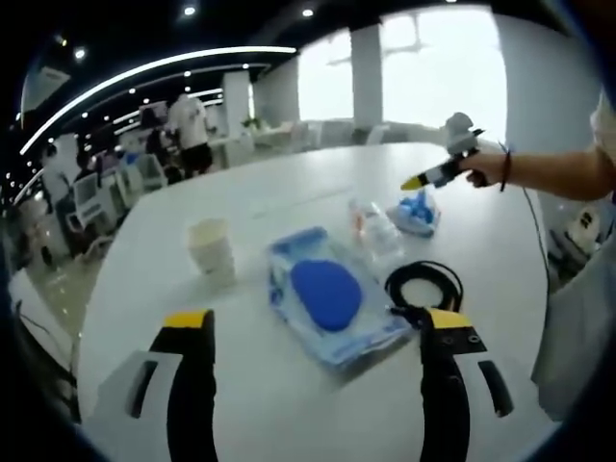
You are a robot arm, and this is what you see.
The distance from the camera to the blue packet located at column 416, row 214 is 0.4 meters.
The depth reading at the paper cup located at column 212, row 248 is 0.2 meters.
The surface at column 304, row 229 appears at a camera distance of 0.4 meters.
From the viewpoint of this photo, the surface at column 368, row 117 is 2.7 meters away.
